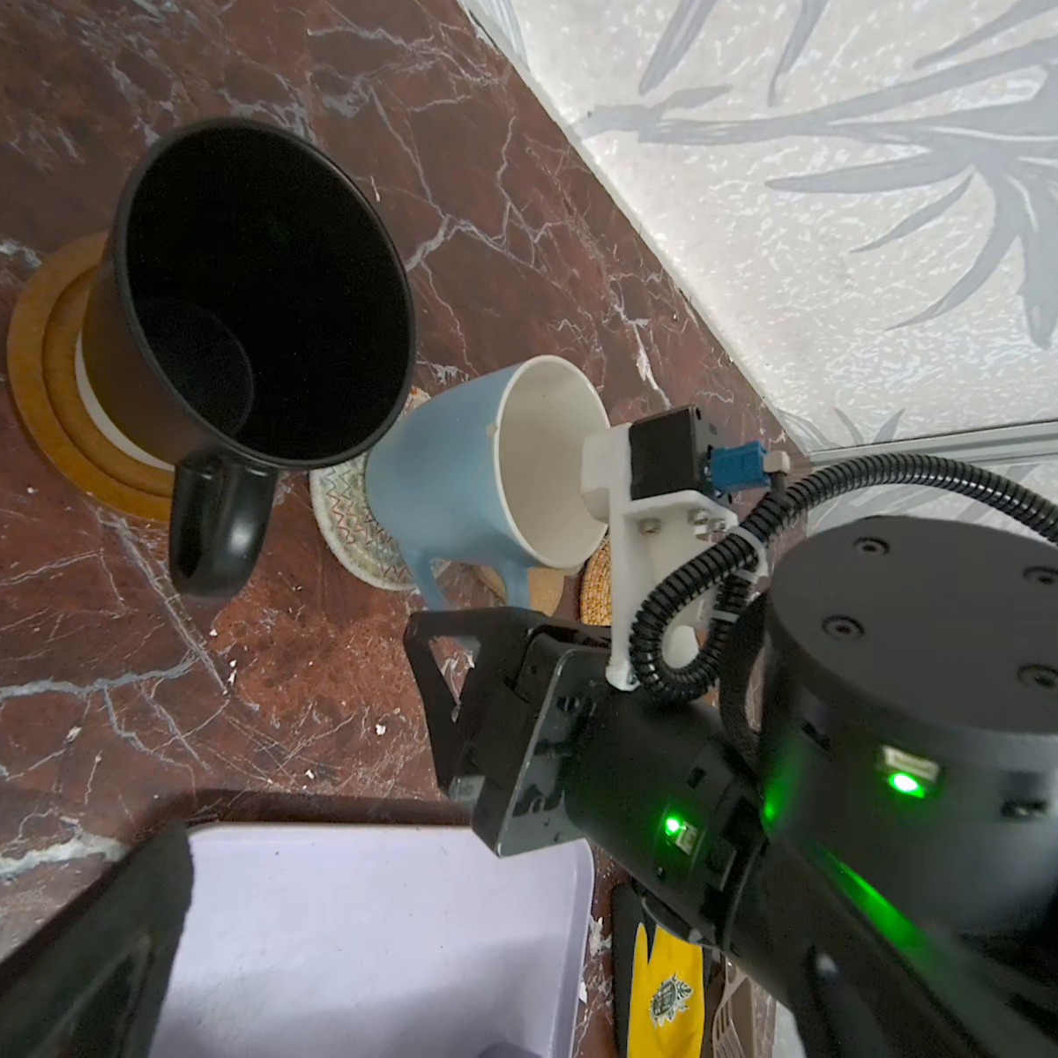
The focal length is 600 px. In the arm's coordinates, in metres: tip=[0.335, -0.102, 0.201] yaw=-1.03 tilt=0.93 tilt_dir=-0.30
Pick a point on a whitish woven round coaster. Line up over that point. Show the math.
Whitish woven round coaster: at (352, 531)
Going straight down, the gripper lands at: (115, 707)
Gap right in the image ≈ 0.099 m
Gap up in the image ≈ 0.069 m
Image right, in the arm's axes = (cos(yaw), sin(yaw)) = (cos(-1.03), sin(-1.03)) = (0.515, -0.857)
Image up, in the arm's axes = (-sin(yaw), cos(yaw)) = (0.857, 0.515)
Move = gap right × image right + gap up × image up = 0.099 × (0.515, -0.857) + 0.069 × (0.857, 0.515) = (0.110, -0.049) m
New position = tip + move = (0.335, -0.102) + (0.110, -0.049) = (0.445, -0.151) m
Length of the move = √(0.110² + (-0.049)²) = 0.120 m
Lined up to begin with (within 0.02 m)? 0.120 ≥ 0.02, so no
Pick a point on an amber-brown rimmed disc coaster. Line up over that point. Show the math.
Amber-brown rimmed disc coaster: at (42, 368)
Going straight down, the gripper lands at: (115, 707)
Gap right in the image ≈ -0.032 m
Gap up in the image ≈ 0.115 m
Image right, in the arm's axes = (cos(yaw), sin(yaw)) = (cos(-1.03), sin(-1.03)) = (0.515, -0.857)
Image up, in the arm's axes = (-sin(yaw), cos(yaw)) = (0.857, 0.515)
Move = gap right × image right + gap up × image up = -0.032 × (0.515, -0.857) + 0.115 × (0.857, 0.515) = (0.082, 0.087) m
New position = tip + move = (0.335, -0.102) + (0.082, 0.087) = (0.417, -0.015) m
Length of the move = √(0.082² + 0.087²) = 0.120 m
Lined up to begin with (within 0.02 m)? 0.120 ≥ 0.02, so no
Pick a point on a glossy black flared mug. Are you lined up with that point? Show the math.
Glossy black flared mug: at (255, 302)
Going straight down, the gripper lands at: (115, 707)
Gap right in the image ≈ 0.029 m
Gap up in the image ≈ 0.146 m
Image right, in the arm's axes = (cos(yaw), sin(yaw)) = (cos(-1.03), sin(-1.03)) = (0.515, -0.857)
Image up, in the arm's axes = (-sin(yaw), cos(yaw)) = (0.857, 0.515)
Move = gap right × image right + gap up × image up = 0.029 × (0.515, -0.857) + 0.146 × (0.857, 0.515) = (0.140, 0.050) m
New position = tip + move = (0.335, -0.102) + (0.140, 0.050) = (0.475, -0.052) m
Length of the move = √(0.140² + 0.050²) = 0.149 m
Lined up (within 0.02 m)? 0.149 ≥ 0.02, so no
